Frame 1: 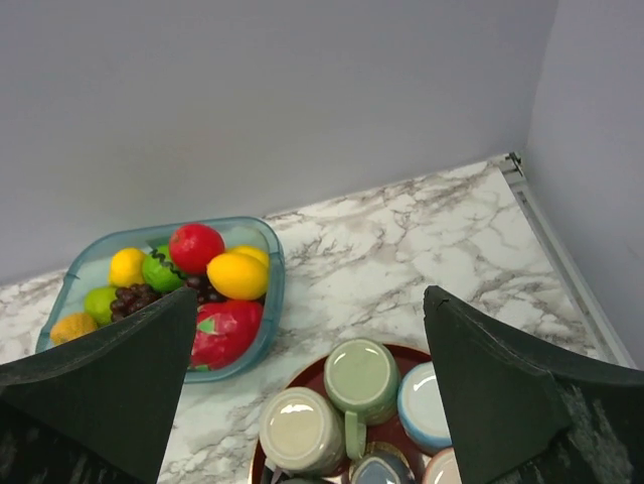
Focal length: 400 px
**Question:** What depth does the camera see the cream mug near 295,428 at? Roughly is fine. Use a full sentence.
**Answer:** The camera's distance to the cream mug near 295,428 comes out to 42 centimeters.

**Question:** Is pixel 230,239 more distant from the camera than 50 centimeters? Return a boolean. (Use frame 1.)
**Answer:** true

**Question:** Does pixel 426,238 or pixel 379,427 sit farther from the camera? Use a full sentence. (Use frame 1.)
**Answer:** When pixel 426,238 and pixel 379,427 are compared by camera distance, the farther is pixel 426,238.

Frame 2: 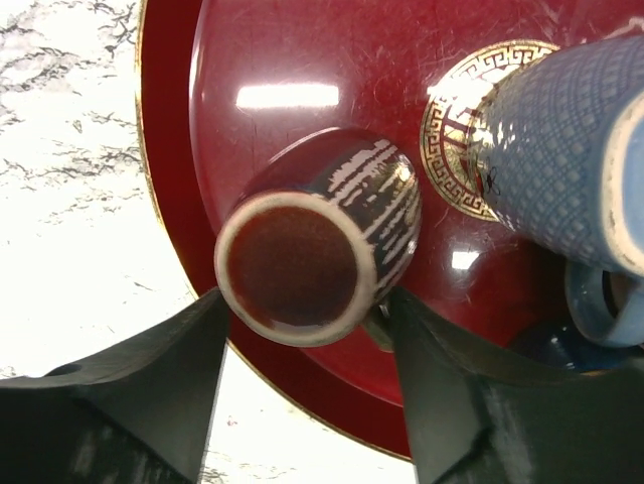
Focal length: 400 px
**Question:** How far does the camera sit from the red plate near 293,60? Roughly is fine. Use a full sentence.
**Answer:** The camera's distance to the red plate near 293,60 comes out to 17 centimeters.

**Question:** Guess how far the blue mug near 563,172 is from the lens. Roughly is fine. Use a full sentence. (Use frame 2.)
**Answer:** The blue mug near 563,172 lies at roughly 9 centimeters from the camera.

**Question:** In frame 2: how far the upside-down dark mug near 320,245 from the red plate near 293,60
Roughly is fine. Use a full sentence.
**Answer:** The vector from the upside-down dark mug near 320,245 to the red plate near 293,60 has a length of 10 centimeters.

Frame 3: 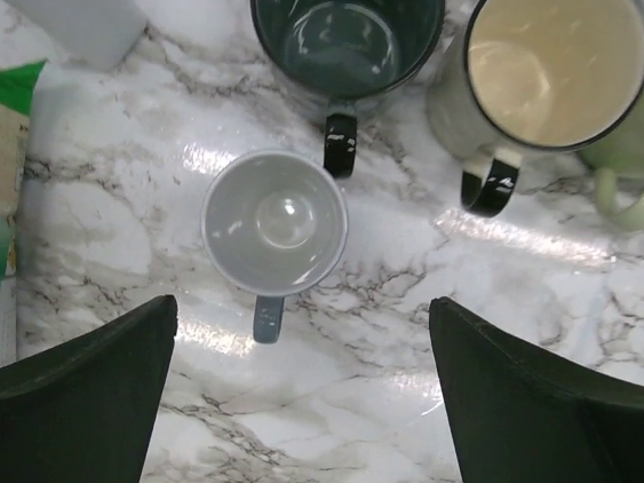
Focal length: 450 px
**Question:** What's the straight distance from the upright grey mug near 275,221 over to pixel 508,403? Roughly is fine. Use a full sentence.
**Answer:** The distance from the upright grey mug near 275,221 to pixel 508,403 is 22 centimeters.

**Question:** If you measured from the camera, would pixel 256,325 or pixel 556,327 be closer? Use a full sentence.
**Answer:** Pixel 256,325 and pixel 556,327 differ in depth, and the closer of them is pixel 256,325.

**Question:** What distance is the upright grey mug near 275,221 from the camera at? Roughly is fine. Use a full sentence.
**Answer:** The estimated depth of the upright grey mug near 275,221 from the camera is 30 centimeters.

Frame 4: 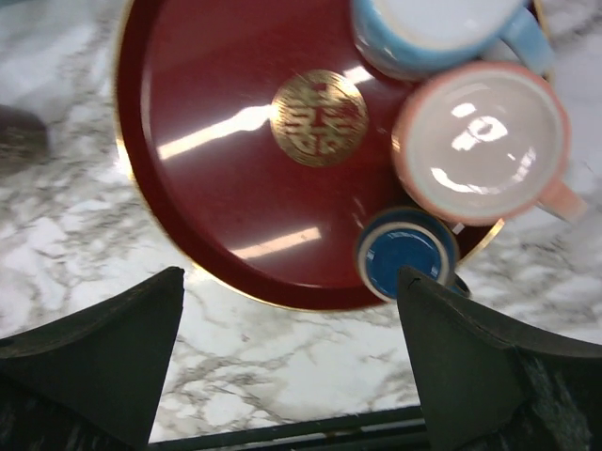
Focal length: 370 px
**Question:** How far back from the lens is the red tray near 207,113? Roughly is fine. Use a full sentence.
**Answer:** Looking through the camera, the red tray near 207,113 is about 29 centimeters away.

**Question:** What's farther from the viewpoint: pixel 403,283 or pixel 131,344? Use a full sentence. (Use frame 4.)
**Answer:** Comparing pixel 403,283 with pixel 131,344, the object at greater depth is pixel 403,283.

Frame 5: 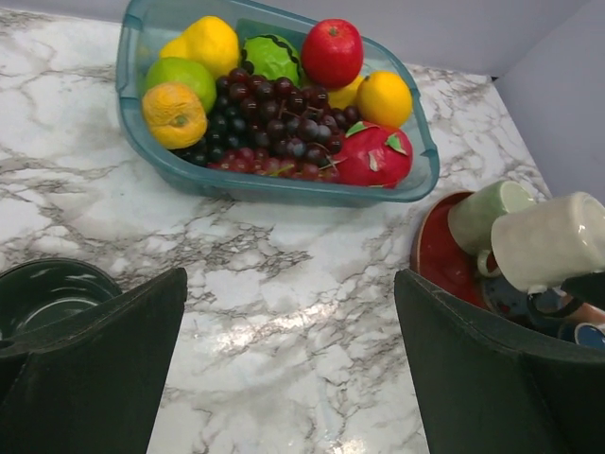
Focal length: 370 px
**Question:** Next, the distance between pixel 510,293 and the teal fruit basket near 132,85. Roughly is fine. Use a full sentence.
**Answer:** Pixel 510,293 and the teal fruit basket near 132,85 sit about 50 centimeters from each other.

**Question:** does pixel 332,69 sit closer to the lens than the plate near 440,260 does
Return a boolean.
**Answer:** true

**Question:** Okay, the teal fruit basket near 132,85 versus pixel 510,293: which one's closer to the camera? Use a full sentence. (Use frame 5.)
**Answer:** From the camera's viewpoint, the closer of the teal fruit basket near 132,85 and pixel 510,293 is the teal fruit basket near 132,85.

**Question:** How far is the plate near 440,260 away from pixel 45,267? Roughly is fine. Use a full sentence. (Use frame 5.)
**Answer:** The distance of the plate near 440,260 from pixel 45,267 is about 45 centimeters.

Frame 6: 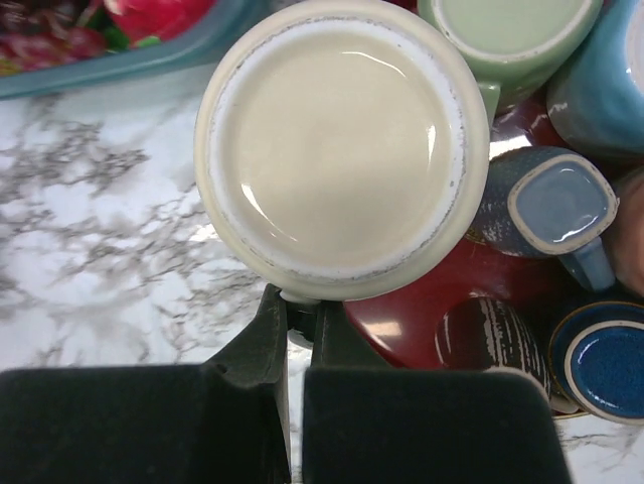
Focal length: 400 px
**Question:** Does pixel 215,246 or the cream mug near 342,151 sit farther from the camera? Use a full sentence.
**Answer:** Looking at pixel 215,246 and the cream mug near 342,151, the one further back is pixel 215,246.

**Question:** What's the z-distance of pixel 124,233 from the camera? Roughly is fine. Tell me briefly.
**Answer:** Looking through the camera, pixel 124,233 is about 36 centimeters away.

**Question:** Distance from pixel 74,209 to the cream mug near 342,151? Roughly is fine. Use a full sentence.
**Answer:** The straight-line distance between the cream mug near 342,151 and pixel 74,209 is 35 centimeters.

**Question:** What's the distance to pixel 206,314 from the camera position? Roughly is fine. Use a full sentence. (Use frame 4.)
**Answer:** From the look of it, pixel 206,314 is 35 centimeters from the camera.

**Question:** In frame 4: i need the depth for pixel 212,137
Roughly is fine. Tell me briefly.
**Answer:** The depth of pixel 212,137 is 29 centimeters.

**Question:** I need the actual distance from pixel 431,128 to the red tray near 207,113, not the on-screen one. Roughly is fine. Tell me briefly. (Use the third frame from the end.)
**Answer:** Pixel 431,128 and the red tray near 207,113 are 18 centimeters apart.

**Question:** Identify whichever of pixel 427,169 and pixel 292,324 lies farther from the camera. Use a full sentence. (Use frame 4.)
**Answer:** Of pixel 427,169 and pixel 292,324, the one sitting further away is pixel 292,324.

